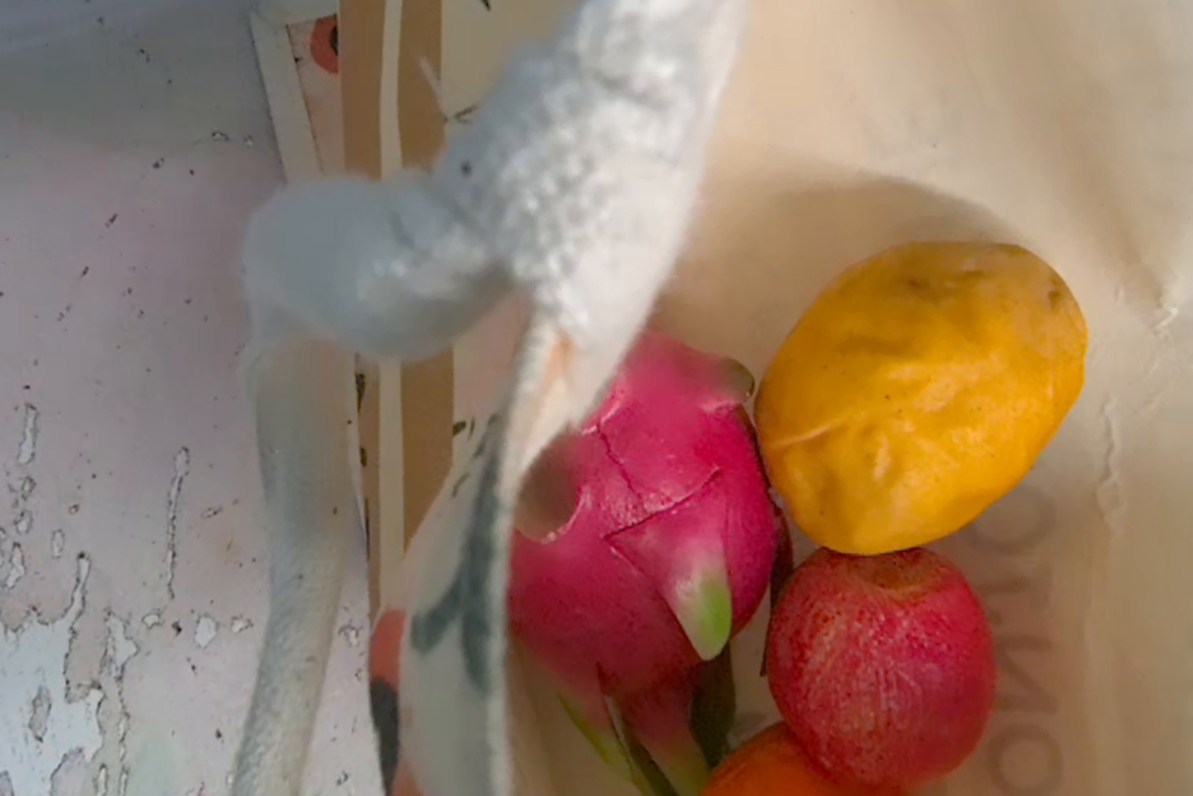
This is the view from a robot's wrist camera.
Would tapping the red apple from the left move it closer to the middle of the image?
no
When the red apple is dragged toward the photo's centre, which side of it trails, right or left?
right
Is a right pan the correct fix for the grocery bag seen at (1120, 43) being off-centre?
yes
